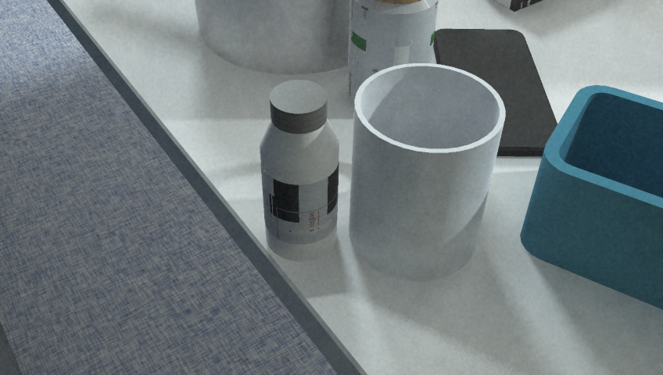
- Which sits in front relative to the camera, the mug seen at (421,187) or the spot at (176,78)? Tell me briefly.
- I'd say the mug seen at (421,187).
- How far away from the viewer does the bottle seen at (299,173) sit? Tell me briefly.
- Roughly 37.9 cm from the viewpoint.
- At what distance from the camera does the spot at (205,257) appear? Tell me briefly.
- 150.6 cm or so.
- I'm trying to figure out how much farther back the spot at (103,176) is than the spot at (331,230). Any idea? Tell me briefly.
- The spot at (103,176) is 126.2 cm farther back.
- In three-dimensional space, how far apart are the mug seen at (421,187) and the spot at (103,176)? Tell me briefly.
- That's roughly 144.0 cm.
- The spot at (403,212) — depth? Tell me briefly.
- Its depth is about 38.2 cm.
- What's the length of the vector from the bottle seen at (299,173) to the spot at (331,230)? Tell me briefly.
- Somewhere around 5.7 cm.
